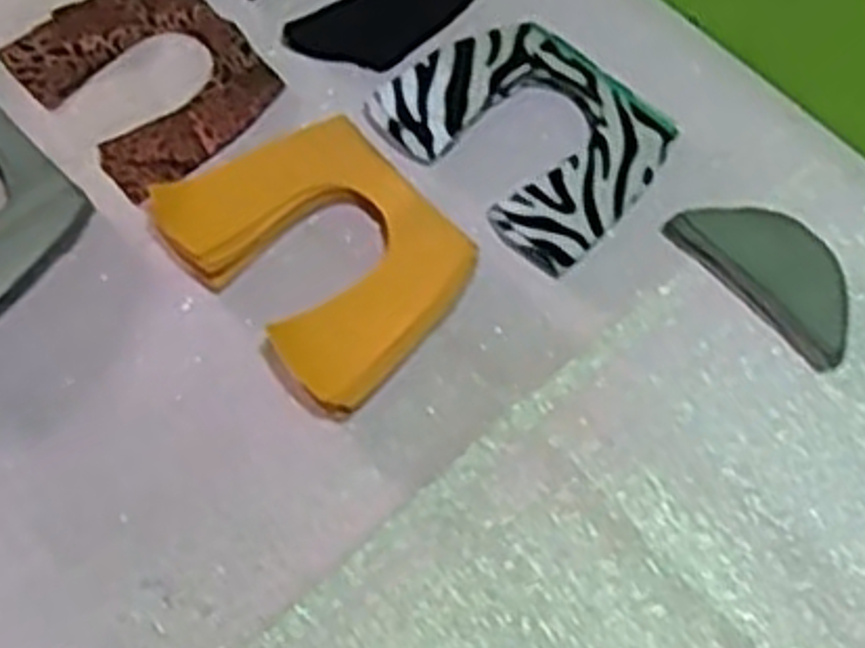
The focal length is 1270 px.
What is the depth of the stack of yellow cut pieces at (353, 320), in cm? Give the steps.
Edges: (155, 188), (370, 401)
Real span ≈ 16.4 cm
Span in the image = √((370 - 155)² + (401 - 188)²) = 303 px
Depth = focal length · real span / span in the image = 1270 · 16.4 / 303 = 68.7 cm
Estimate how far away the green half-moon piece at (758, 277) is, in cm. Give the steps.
Edges: (676, 213), (843, 363)
Real span ≈ 12.3 cm
Span in the image = √((843 - 676)² + (363 - 213)²) = 224 px
Depth = focal length · real span / span in the image = 1270 · 12.3 / 224 = 69.7 cm
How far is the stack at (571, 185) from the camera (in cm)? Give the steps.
Edges: (418, 57), (617, 227)
Real span ≈ 15.2 cm
Span in the image = √((617 - 418)² + (227 - 57)²) = 262 px
Depth = focal length · real span / span in the image = 1270 · 15.2 / 262 = 73.7 cm
